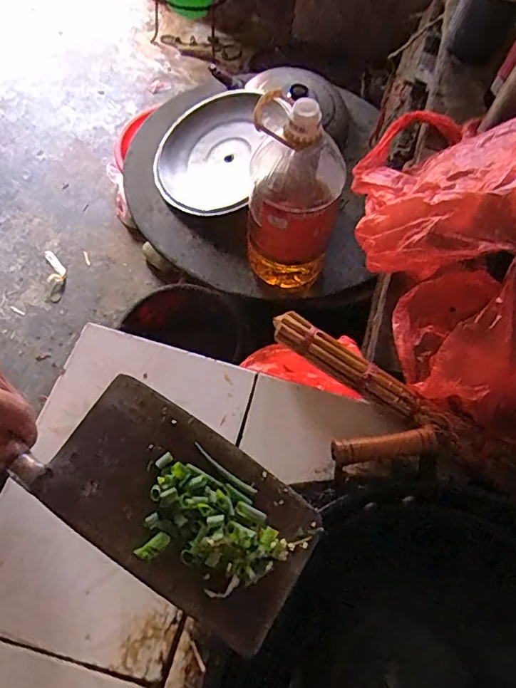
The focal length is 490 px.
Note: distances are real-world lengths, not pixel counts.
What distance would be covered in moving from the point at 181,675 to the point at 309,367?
372 millimetres

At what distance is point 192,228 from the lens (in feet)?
3.503

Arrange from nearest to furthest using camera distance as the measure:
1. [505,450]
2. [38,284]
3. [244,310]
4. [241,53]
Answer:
[505,450]
[244,310]
[38,284]
[241,53]

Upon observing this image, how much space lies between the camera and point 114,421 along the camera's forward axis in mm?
427

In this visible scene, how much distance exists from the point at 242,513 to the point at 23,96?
1.994 metres

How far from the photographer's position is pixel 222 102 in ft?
3.725

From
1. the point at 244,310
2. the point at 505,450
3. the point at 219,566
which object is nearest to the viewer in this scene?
the point at 219,566

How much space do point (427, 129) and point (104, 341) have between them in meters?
0.566

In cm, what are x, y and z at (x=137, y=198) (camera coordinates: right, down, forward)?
(-26.9, -32.6, 109.3)

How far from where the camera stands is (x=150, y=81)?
1.871 meters

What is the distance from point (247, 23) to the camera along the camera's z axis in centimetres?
197.8

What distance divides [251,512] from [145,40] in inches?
86.87

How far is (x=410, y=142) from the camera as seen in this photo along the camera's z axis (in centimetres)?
91.4

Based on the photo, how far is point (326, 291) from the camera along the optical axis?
3.414 feet

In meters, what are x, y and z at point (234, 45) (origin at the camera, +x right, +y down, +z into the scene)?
(-0.098, -1.223, 1.996)

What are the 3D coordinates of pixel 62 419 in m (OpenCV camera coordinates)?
(-0.201, 0.077, 0.501)

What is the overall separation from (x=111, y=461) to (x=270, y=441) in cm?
17.0

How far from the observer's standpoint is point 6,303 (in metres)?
1.446

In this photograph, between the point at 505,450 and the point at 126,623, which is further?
the point at 505,450

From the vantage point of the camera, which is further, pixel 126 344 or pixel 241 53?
pixel 241 53

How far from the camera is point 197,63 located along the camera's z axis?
6.383 ft

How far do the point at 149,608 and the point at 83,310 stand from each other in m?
1.149

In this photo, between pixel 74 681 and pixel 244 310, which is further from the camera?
pixel 244 310
